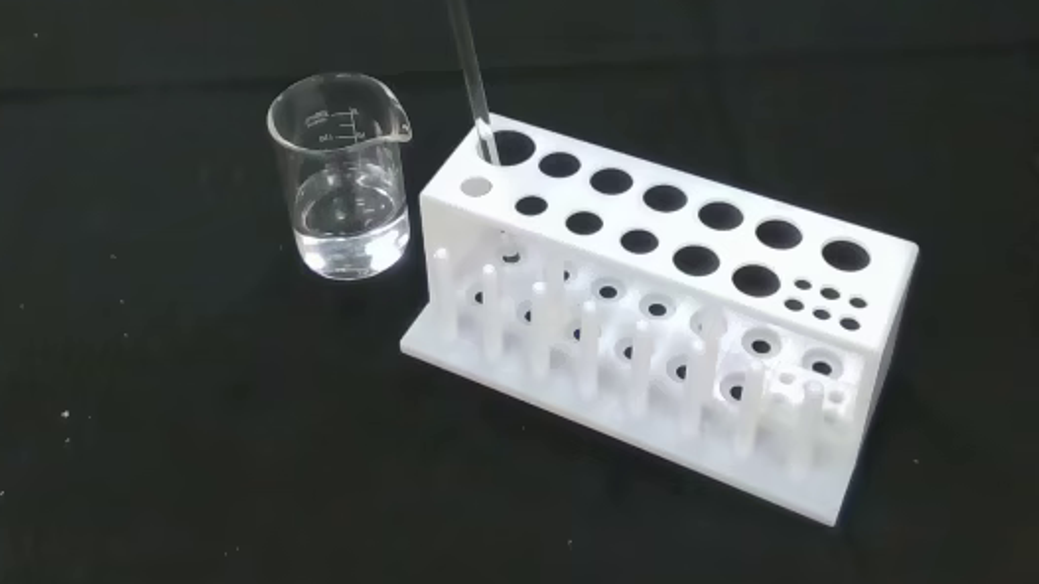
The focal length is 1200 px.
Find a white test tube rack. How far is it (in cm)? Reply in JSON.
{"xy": [687, 314], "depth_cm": 55.5}
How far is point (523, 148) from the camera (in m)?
0.620
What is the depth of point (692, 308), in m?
0.553
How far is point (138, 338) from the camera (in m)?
0.643
